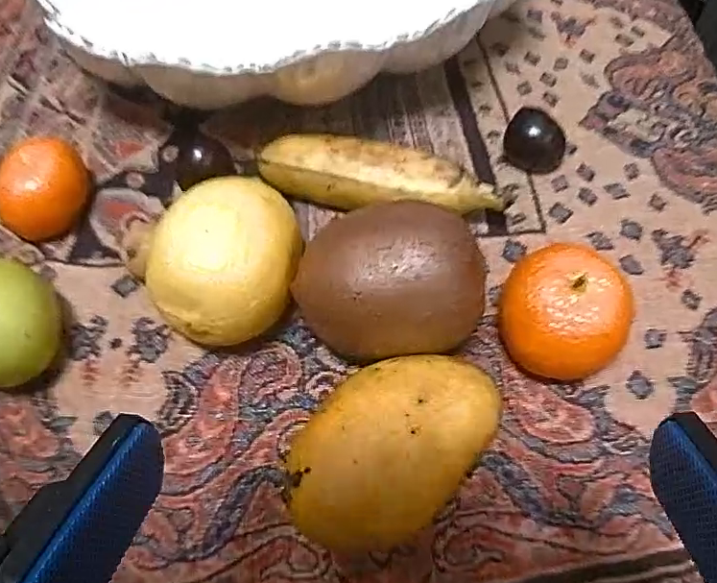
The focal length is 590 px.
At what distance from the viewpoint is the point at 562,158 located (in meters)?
0.25

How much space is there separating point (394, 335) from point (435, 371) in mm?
17

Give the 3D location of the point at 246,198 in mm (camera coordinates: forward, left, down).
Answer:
(193, 38, -31)

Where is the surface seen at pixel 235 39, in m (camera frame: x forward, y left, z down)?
(0.291, 0.067, -0.132)

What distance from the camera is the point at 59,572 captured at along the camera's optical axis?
0.240ft

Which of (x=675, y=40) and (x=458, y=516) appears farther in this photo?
(x=675, y=40)

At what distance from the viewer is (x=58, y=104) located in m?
0.28

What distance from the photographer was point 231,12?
0.30m

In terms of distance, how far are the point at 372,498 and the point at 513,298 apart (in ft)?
0.27

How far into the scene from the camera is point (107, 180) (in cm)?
25.8

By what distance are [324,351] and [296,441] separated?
0.05 meters

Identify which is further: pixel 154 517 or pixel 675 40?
pixel 675 40

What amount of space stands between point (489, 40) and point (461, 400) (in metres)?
0.21

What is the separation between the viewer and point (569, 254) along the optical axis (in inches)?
7.49

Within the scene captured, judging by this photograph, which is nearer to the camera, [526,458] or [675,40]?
[526,458]

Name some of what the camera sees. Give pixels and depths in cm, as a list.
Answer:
- banana [368,171]: 22.5 cm
- brown kiwi [392,279]: 17.7 cm
- yellow lemon [224,259]: 18.2 cm
- patterned tablecloth [636,121]: 26.1 cm
- mango [392,452]: 16.4 cm
- green apple [3,322]: 18.5 cm

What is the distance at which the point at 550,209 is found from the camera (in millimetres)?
239

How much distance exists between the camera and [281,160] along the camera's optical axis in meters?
0.23
